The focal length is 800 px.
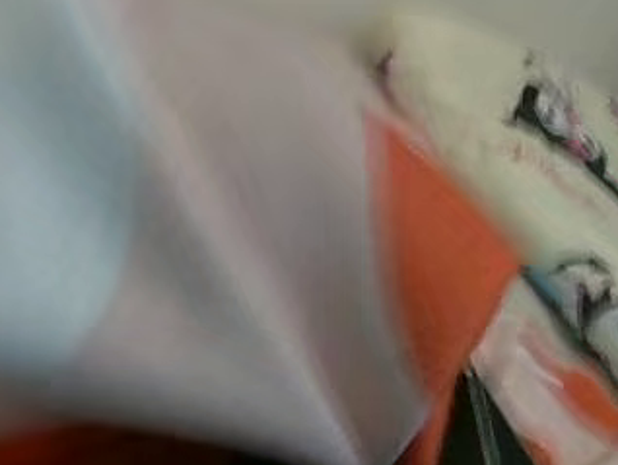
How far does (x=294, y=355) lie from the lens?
0.237 feet

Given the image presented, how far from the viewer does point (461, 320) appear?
2.92 inches

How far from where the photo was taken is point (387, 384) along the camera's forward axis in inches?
2.88

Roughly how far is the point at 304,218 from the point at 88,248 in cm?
2.0

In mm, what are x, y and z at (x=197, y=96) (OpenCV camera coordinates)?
(-12, -14, 82)

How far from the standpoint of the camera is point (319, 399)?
2.85 inches

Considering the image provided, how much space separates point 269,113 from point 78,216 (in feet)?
0.072

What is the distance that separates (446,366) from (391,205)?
0.053ft

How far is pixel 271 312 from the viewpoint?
0.073 meters

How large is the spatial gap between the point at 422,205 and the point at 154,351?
2.9 cm

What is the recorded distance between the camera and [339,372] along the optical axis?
0.240 ft

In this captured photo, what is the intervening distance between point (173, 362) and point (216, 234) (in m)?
0.012

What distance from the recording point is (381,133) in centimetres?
8.5

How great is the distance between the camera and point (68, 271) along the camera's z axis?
0.073 meters

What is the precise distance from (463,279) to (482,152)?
30.60 inches

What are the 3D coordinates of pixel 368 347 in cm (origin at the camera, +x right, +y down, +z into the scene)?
(0.5, 1.0, 7.4)

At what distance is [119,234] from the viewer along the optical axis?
0.074 metres

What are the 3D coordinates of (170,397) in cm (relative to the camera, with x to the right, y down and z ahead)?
(-1.2, 1.5, 7.2)
